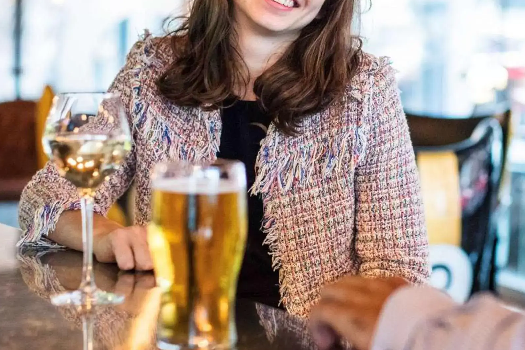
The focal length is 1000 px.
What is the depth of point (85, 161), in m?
1.140
